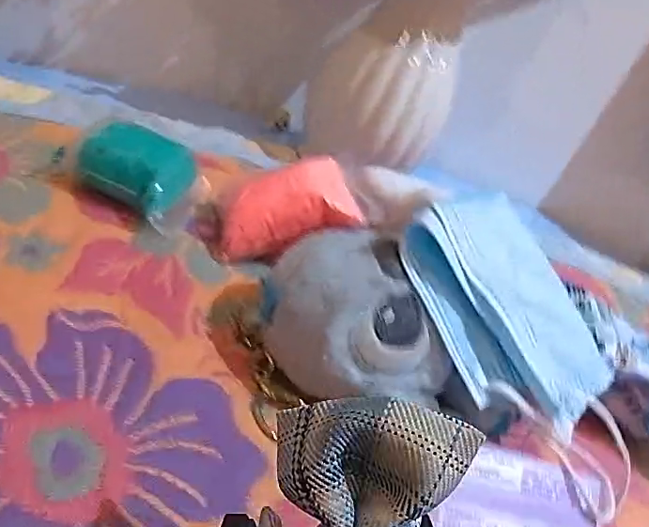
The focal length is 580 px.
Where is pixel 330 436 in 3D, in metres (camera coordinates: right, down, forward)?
(0.001, 0.030, 0.096)

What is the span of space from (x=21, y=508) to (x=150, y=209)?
14.1 cm

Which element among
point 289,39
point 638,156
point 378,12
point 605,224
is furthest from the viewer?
point 605,224

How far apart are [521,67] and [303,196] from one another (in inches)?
12.81

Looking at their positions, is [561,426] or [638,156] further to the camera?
[638,156]

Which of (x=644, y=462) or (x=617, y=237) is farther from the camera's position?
(x=617, y=237)

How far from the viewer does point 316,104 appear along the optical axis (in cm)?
36.9

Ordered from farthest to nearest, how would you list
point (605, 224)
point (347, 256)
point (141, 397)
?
point (605, 224)
point (347, 256)
point (141, 397)

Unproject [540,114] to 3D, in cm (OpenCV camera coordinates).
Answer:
(19.8, -14.6, 50.1)

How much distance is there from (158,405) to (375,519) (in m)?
0.097

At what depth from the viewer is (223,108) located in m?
0.433

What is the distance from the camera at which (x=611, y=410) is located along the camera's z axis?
253 millimetres

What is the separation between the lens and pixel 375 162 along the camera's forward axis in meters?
0.365

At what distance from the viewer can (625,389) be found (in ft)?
0.807

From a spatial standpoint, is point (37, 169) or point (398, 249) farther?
point (37, 169)

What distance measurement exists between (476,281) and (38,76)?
33.7cm

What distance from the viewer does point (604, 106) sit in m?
0.506

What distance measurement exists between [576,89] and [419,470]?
1.638 feet

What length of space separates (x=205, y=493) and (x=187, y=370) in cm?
4.7

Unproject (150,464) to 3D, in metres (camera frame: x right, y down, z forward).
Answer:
(-0.049, 0.055, 0.149)

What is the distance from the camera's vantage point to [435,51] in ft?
1.112

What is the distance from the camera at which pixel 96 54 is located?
0.393 m

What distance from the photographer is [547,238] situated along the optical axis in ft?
1.635
